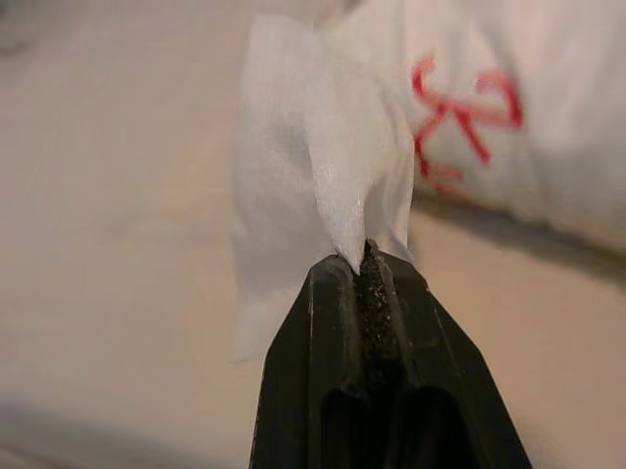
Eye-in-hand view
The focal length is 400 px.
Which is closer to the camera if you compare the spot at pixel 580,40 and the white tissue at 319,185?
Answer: the white tissue at 319,185
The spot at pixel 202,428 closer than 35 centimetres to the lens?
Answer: yes
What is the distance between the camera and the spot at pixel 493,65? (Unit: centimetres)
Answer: 14 centimetres
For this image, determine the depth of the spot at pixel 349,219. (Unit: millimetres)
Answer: 91 millimetres
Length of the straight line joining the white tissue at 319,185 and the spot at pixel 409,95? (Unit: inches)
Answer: 3 inches
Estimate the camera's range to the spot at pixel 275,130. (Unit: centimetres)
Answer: 11 centimetres
